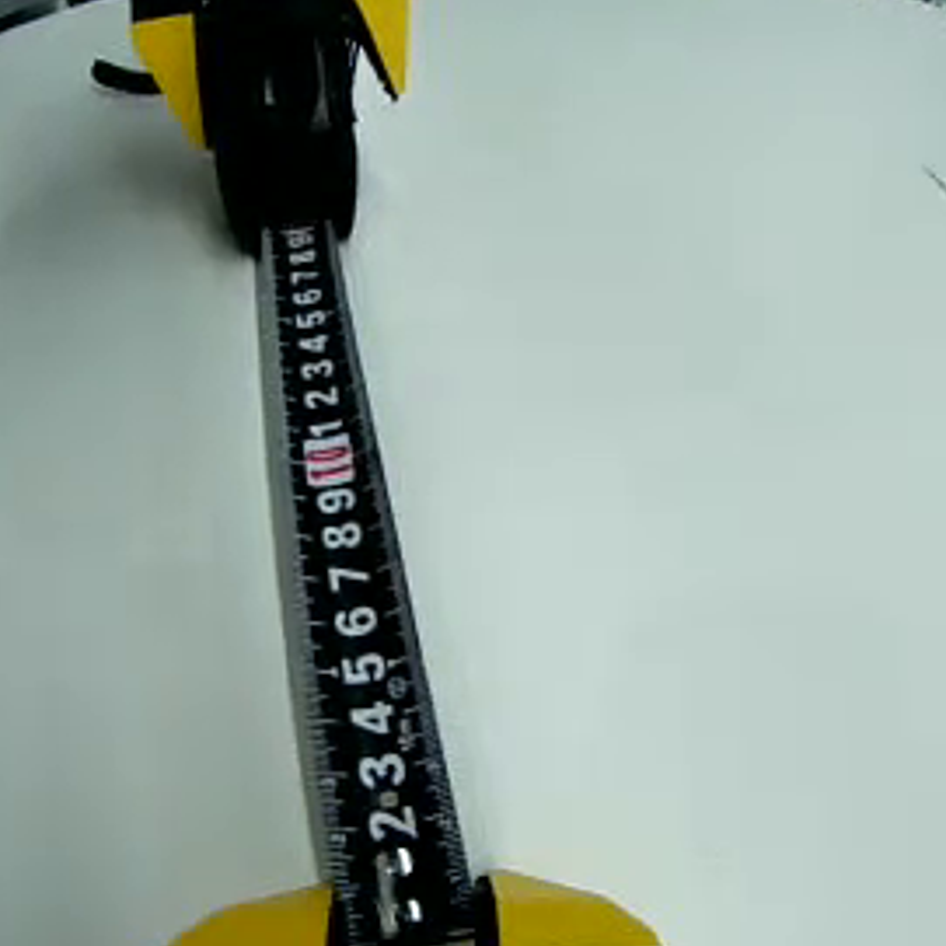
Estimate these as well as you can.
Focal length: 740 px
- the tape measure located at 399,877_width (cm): 2.3
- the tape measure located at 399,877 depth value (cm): 11.4
